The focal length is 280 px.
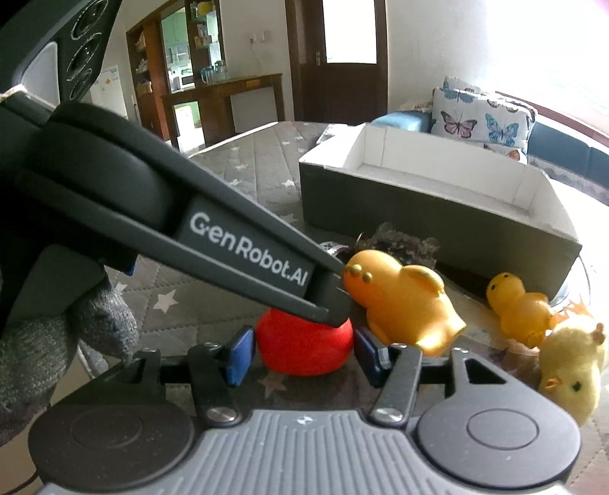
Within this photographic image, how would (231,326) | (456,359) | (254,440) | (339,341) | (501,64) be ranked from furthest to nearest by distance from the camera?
(501,64), (231,326), (339,341), (456,359), (254,440)

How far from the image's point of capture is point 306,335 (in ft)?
0.38

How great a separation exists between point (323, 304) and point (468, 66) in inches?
82.99

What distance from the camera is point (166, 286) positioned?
0.25 metres

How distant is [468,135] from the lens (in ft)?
4.23

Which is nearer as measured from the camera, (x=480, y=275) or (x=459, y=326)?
(x=459, y=326)

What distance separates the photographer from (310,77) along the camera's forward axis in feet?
7.02

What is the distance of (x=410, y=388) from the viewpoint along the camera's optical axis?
6.7 centimetres

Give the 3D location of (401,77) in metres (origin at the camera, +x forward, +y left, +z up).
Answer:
(1.628, -0.696, 1.329)

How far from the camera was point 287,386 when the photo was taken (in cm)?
15.9

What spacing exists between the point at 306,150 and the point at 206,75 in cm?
229.2

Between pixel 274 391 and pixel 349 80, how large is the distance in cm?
249.8

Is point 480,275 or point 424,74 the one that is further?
point 424,74

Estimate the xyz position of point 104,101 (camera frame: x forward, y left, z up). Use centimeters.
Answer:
(258.9, 265.0, 213.9)

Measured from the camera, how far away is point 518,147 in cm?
116.0

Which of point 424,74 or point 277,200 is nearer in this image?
point 277,200

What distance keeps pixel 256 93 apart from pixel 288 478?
282.5 cm

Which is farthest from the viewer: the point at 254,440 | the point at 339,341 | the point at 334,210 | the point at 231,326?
the point at 334,210

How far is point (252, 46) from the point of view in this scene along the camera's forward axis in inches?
79.11

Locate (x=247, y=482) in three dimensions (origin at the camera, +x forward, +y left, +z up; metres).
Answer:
(0.037, 0.009, -0.037)

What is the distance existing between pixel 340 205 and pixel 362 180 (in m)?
0.04

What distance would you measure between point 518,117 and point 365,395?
176.2 cm

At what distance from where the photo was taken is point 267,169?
456 mm
